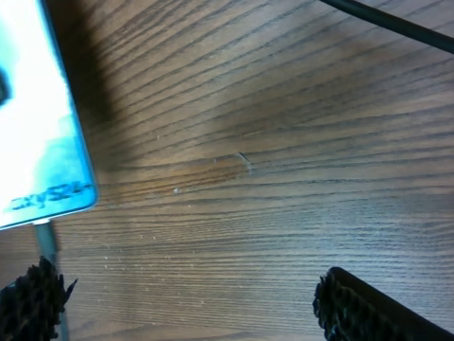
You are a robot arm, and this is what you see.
Prompt: Sideways distance, fingertips to the phone? Measure in cm. Answer in JSON. Use signs: + is left.
Response: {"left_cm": 10.0}

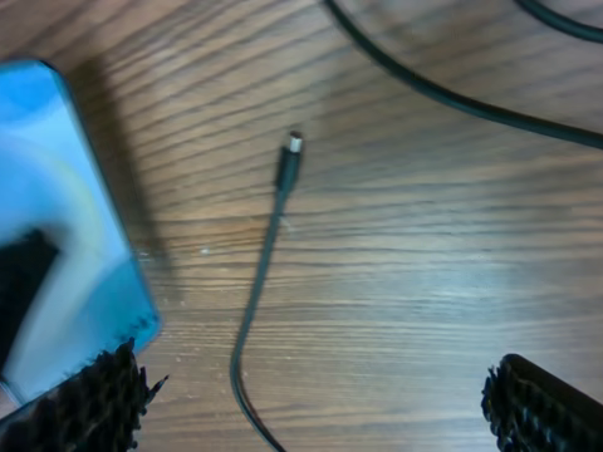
Prompt: Sideways distance, fingertips to the phone? Measure in cm. Answer in JSON. Use signs: + is left.
Response: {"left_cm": 12.8}

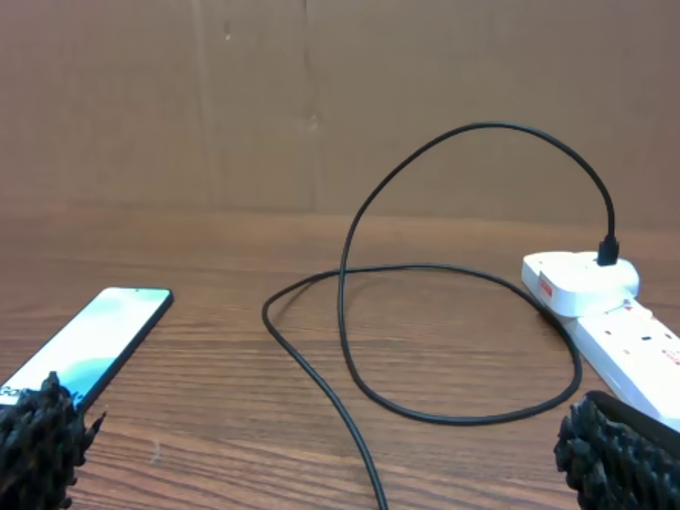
Prompt: Sideways distance, fingertips to the phone? Measure in cm. Answer in JSON. Count left as positive.
Response: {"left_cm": 20.3}

